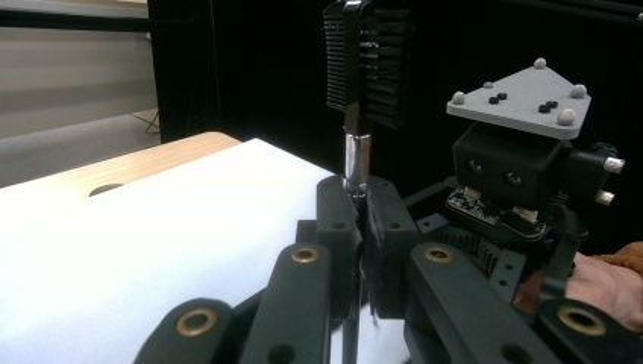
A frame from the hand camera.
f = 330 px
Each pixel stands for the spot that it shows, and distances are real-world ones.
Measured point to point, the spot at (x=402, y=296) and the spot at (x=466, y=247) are 0.119 meters apart.
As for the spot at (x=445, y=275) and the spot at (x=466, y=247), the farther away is the spot at (x=466, y=247).
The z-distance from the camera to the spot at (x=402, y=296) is 0.080 meters.
